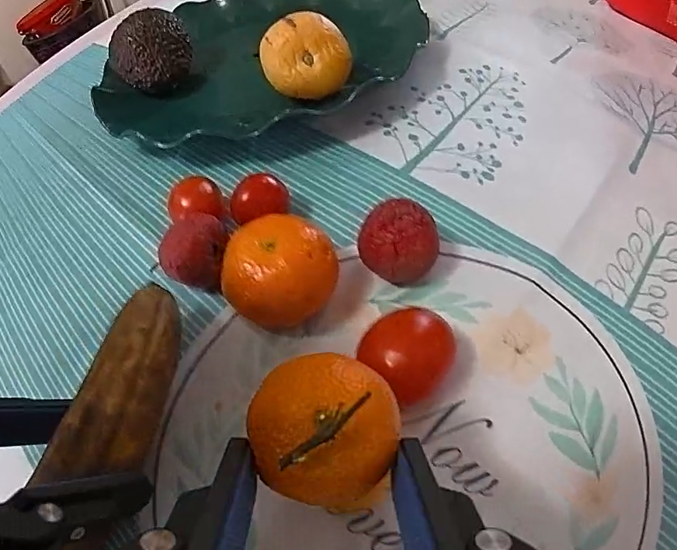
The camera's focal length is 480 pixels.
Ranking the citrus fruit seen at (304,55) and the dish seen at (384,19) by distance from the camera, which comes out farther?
dish
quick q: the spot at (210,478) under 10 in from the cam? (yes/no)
Yes.
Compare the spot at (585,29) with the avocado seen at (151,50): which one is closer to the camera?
avocado seen at (151,50)
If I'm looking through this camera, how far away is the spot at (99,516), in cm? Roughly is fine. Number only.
12
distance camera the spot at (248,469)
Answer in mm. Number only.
104
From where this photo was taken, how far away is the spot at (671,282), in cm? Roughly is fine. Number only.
18
